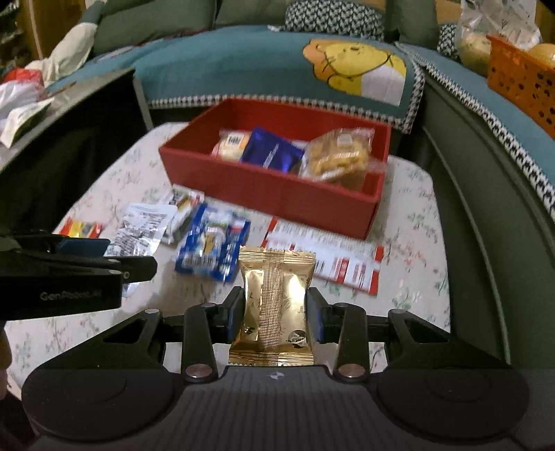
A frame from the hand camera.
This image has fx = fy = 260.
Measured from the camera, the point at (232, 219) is 30 centimeters away.
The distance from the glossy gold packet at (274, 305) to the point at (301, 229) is 16 centimeters.
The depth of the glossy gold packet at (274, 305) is 14 centimeters.
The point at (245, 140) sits 35 centimeters from the camera.
